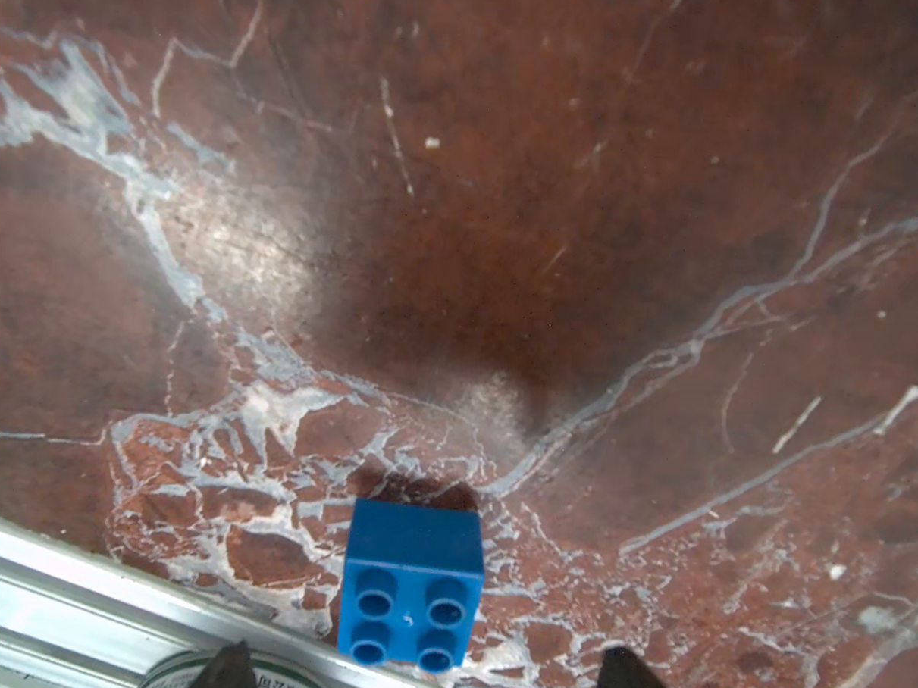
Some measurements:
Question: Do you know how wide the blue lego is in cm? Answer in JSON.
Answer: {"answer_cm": 3.1}

